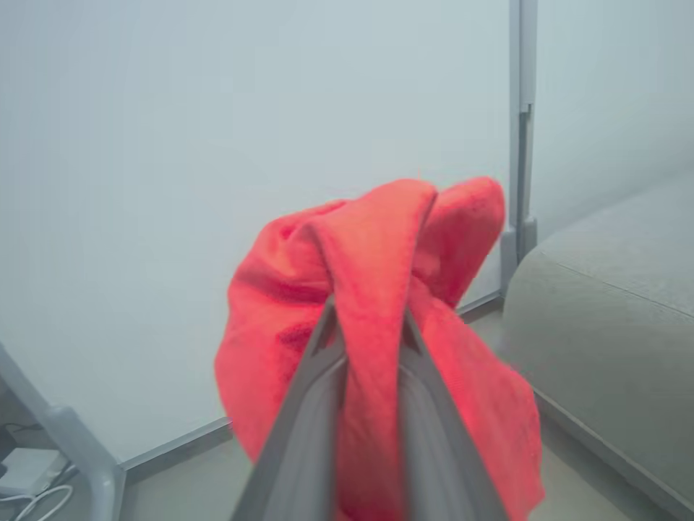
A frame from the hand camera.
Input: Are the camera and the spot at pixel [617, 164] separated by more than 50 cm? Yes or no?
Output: yes
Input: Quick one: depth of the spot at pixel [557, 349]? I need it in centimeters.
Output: 49.2 cm.
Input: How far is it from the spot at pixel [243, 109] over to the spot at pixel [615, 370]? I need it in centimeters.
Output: About 60.9 cm, straight-line.
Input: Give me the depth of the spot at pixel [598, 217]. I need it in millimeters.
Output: 549 mm, roughly.
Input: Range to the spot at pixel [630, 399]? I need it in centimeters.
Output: 40.0 cm from the camera.
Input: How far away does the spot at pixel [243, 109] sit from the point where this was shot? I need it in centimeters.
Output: 53.1 cm, roughly.
